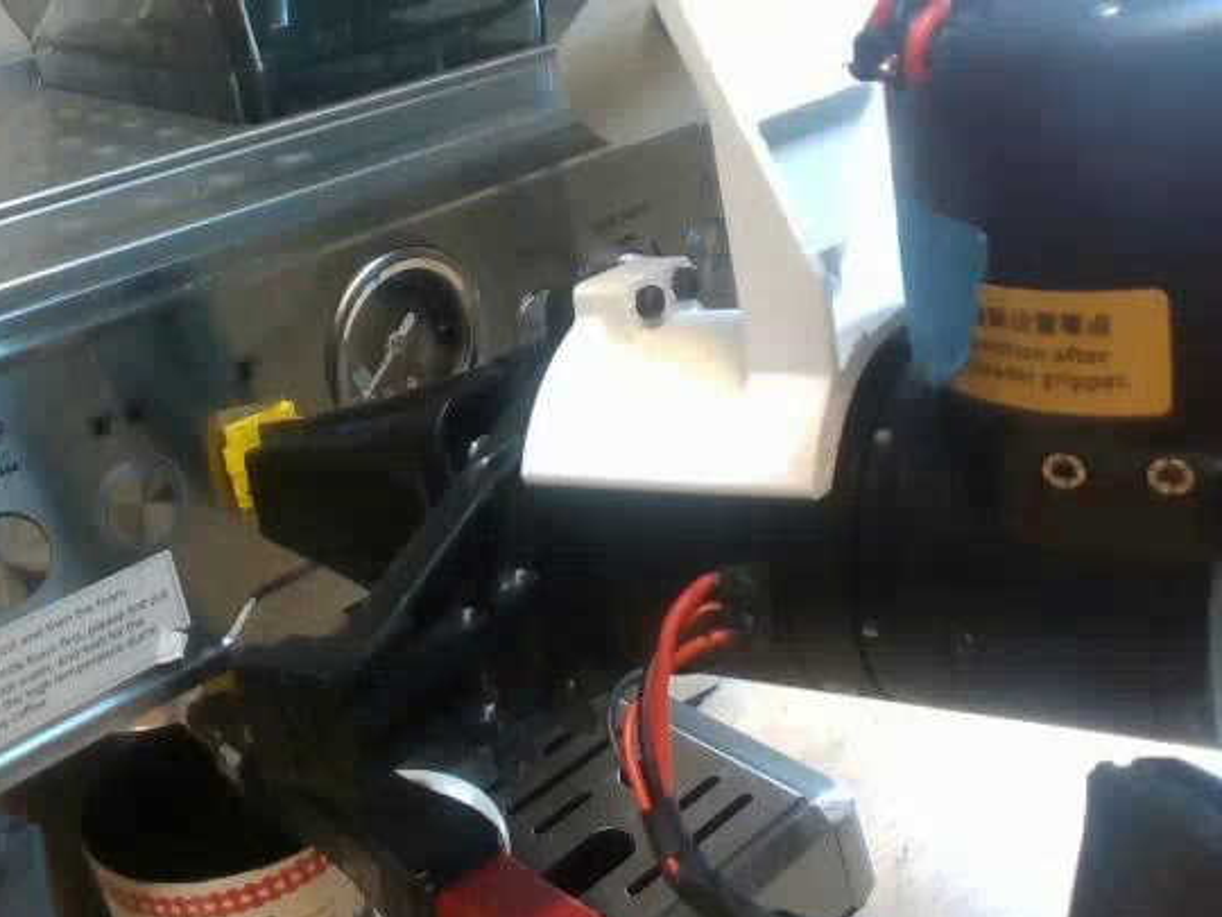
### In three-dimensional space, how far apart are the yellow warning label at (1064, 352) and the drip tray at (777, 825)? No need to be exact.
About 347 millimeters

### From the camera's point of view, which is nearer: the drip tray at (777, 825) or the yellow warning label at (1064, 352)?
The yellow warning label

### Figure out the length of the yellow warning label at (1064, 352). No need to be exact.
About 23 millimeters

